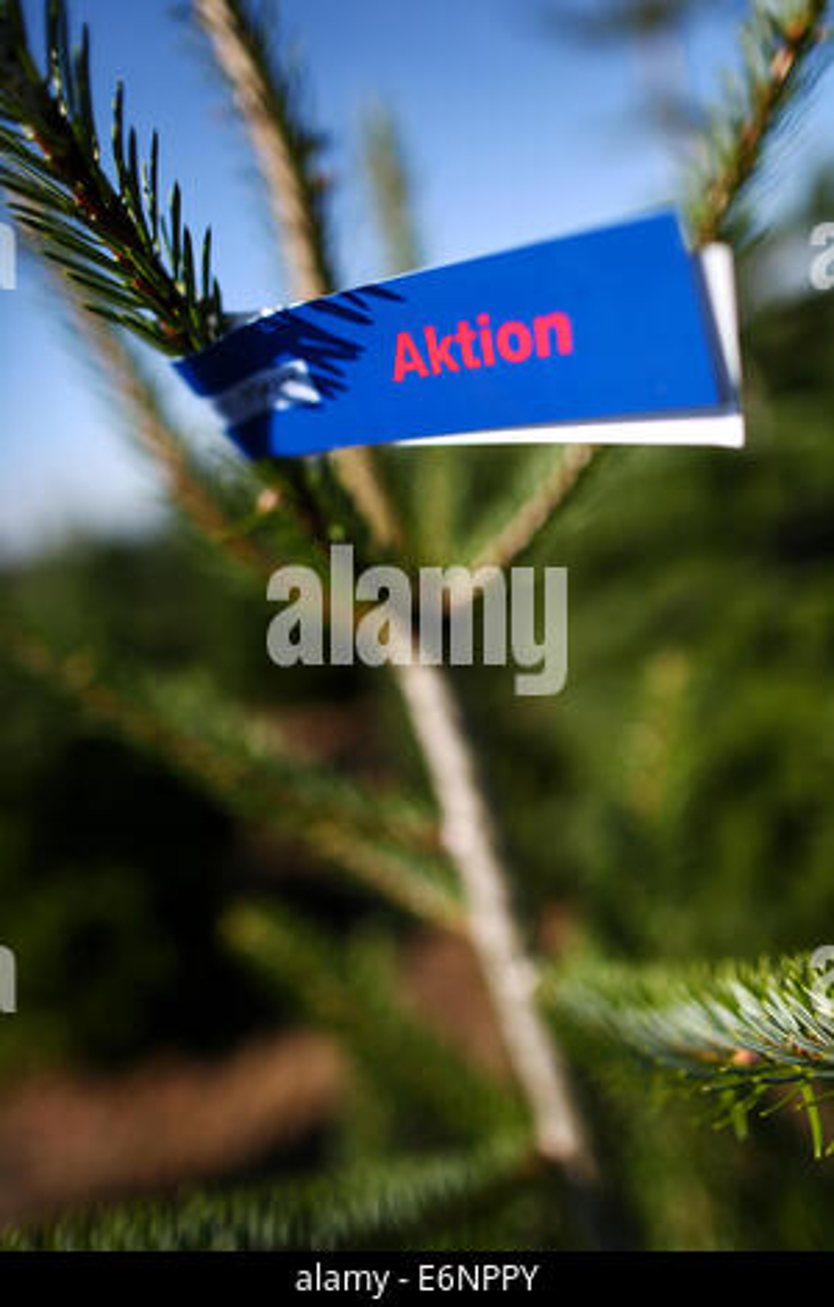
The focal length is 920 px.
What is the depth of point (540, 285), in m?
0.148
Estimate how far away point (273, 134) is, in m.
0.210
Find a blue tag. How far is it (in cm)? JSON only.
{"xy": [490, 354], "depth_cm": 15.5}
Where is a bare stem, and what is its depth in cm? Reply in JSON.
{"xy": [493, 916], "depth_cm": 28.1}
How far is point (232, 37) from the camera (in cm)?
19.4
